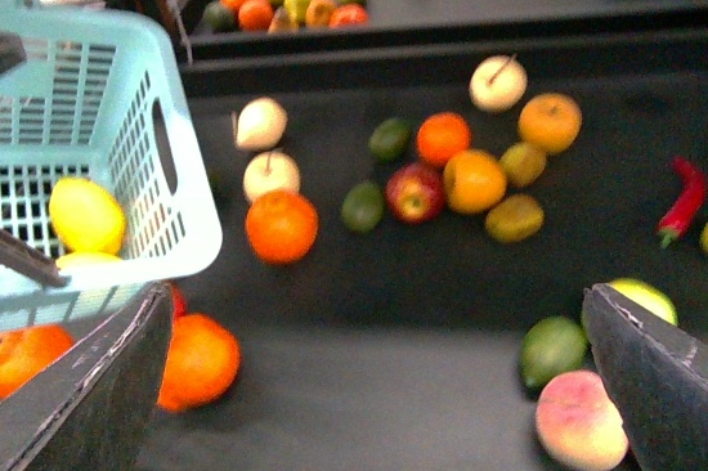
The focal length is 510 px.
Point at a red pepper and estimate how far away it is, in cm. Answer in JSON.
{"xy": [675, 223], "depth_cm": 59.3}
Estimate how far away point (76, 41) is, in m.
0.525
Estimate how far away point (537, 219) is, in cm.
63.4
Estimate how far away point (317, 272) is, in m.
0.667
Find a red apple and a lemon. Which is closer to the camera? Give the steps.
Red apple: at (415, 191), depth: about 67.4 cm
Lemon: at (89, 223), depth: about 53.3 cm
Comparison: 53.3 < 67.4
Answer: lemon
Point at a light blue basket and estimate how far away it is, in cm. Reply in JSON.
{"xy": [86, 107], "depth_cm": 60.8}
